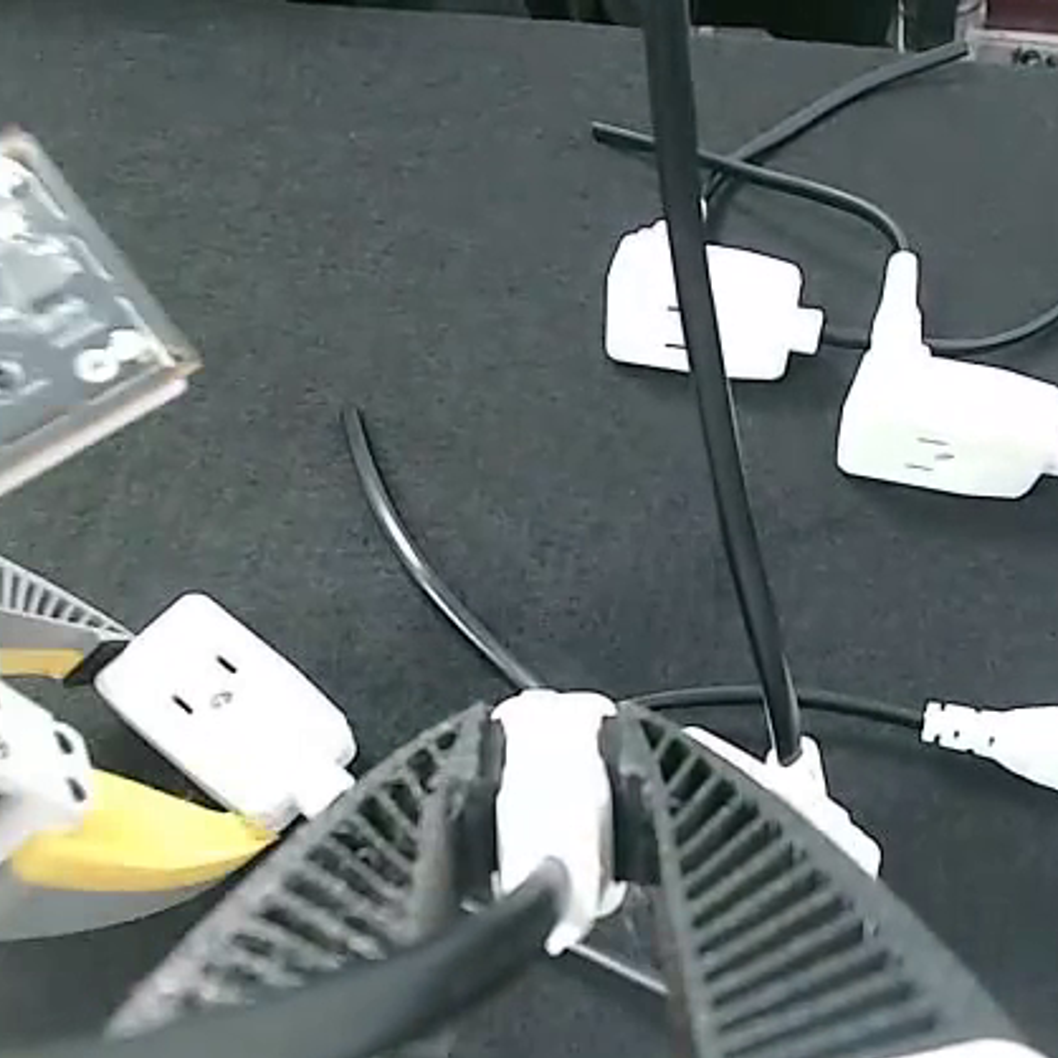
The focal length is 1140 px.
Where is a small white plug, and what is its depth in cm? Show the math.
Location: (208, 694)
Endpoints: (185, 774), (284, 659)
Size in the image = sqrt((284 - 185)**2 + (774 - 659)**2) = 152 px
Real size ~ 3.0 cm
Depth = focal length * real size / size in the image = 1140 * 3.0 / 152 = 22.5 cm
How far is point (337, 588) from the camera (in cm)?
26.1
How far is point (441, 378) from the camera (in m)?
0.293
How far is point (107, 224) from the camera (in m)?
0.319
